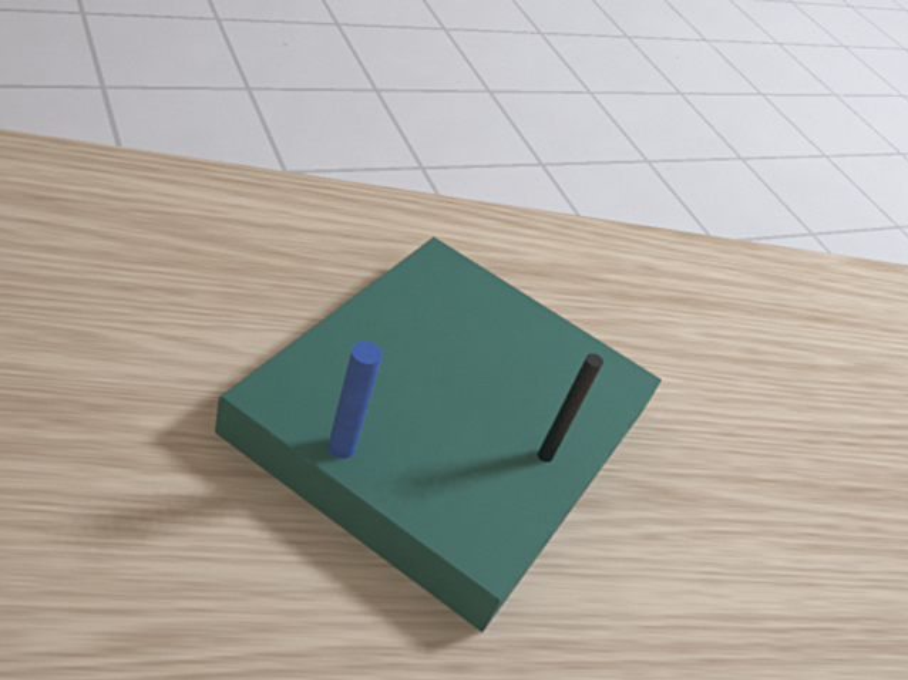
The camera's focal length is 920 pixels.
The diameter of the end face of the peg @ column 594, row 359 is 0.5 cm.
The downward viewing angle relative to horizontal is 43°.
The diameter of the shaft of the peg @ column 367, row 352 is 0.7 cm.
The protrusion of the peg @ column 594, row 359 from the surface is 4.0 cm.
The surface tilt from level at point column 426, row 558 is 89°.
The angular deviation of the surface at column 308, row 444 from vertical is 90°.
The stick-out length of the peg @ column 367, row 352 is 3.7 cm.
